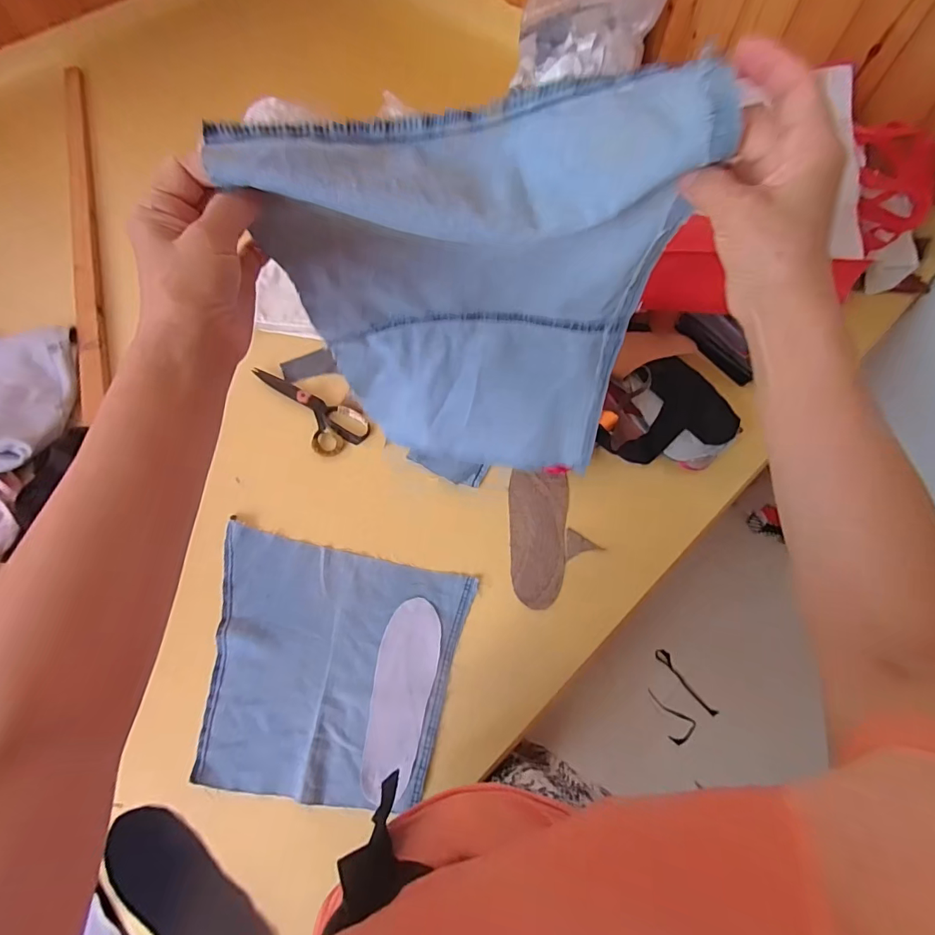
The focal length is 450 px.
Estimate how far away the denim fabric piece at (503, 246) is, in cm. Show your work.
Endpoints: (200, 152), (736, 149)
Physical size ~ 50.3 cm
Size in pixels = sqrt((736 - 200)**2 + (152 - 149)**2) = 536 px
Distance = focal length * physical size / size in pixels = 450 * 50.3 / 536 = 42.2 cm
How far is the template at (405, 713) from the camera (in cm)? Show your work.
Endpoints: (419, 597), (377, 805)
Physical size ~ 26.5 cm
Size in pixels = sqrt((419 - 377)**2 + (805 - 597)**2) = 212 px
Distance = focal length * physical size / size in pixels = 450 * 26.5 / 212 = 56.2 cm
